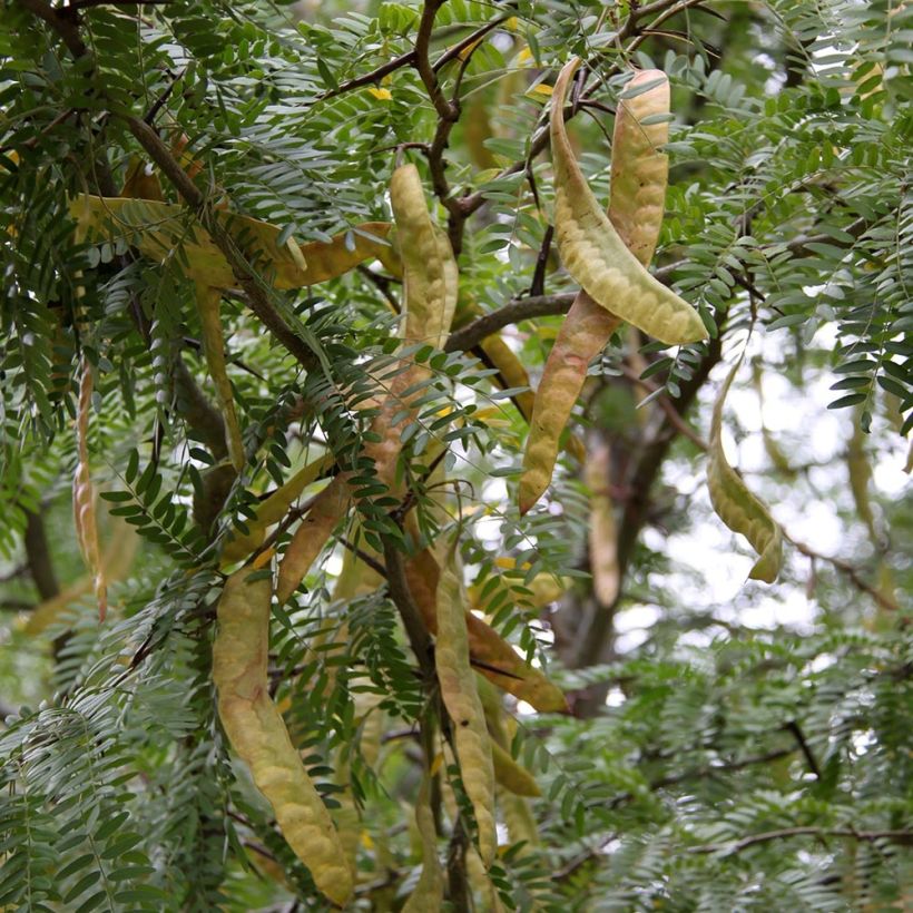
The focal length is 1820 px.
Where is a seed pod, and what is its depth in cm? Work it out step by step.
Position in the image: (583, 311)
Opposite edges: (523, 511), (664, 74)
Apparent span = √((664 − 523)² + (511 − 74)²) = 459 px
Actual span ≈ 19.0 cm
Distance = focal length × actual span ÷ apparent span = 1820 × 19.0 ÷ 459 = 75.3 cm
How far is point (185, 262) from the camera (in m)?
0.75
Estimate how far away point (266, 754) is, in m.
0.75
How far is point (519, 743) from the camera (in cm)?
96.9
